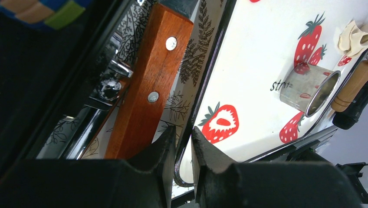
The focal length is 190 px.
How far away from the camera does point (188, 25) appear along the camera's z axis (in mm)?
94

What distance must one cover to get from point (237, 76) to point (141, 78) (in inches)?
3.67

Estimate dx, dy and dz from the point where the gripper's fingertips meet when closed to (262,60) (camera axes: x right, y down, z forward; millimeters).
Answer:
(72, -60, 18)

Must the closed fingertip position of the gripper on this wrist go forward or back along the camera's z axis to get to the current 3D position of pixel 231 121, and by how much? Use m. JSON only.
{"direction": "forward", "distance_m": 0.040}

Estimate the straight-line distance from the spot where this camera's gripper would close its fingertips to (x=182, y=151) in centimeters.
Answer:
1.8

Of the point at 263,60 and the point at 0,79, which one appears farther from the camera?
the point at 263,60

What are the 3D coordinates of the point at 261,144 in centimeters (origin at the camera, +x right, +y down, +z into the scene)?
(11.3, 5.7, 27.3)

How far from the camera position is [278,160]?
0.387 m

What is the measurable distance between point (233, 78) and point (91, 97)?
4.71 inches

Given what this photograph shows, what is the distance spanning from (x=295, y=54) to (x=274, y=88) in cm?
4.1

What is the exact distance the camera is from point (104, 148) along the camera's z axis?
122 millimetres

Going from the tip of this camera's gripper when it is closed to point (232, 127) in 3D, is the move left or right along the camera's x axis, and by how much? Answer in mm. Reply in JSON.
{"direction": "right", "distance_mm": 52}

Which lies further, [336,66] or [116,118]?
[336,66]

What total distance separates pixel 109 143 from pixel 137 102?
3.4 cm

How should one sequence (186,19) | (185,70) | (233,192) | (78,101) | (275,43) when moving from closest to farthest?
1. (233,192)
2. (78,101)
3. (186,19)
4. (185,70)
5. (275,43)

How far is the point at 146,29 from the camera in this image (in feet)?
0.302

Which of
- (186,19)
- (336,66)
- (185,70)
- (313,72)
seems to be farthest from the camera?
(336,66)

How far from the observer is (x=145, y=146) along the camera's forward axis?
11.5 centimetres

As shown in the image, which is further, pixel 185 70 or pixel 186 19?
pixel 185 70

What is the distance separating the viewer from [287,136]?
1.074 feet

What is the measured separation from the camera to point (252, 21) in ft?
0.439

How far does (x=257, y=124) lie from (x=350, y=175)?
0.344 meters

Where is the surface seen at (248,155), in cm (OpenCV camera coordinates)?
(8.9, 7.1, 26.3)

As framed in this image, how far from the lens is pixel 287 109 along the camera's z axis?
0.262 metres

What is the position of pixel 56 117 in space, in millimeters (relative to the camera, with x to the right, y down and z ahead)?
(-40, 4, 57)

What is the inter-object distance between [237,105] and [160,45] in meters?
0.114

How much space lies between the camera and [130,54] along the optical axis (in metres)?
0.101
